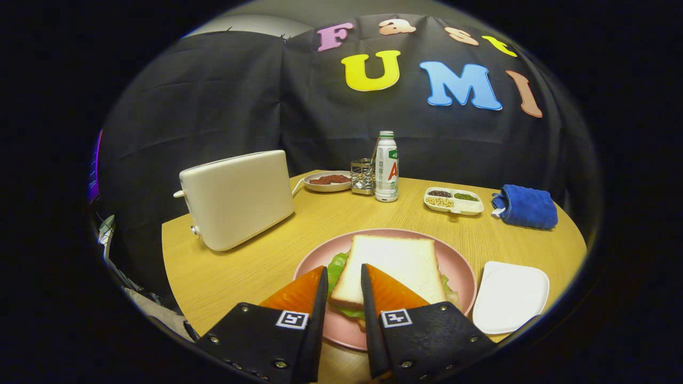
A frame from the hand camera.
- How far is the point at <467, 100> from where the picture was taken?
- 490 millimetres
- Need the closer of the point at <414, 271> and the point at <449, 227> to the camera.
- The point at <414, 271>
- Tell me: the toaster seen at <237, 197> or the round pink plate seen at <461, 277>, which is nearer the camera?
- The round pink plate
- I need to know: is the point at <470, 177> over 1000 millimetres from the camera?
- Nope
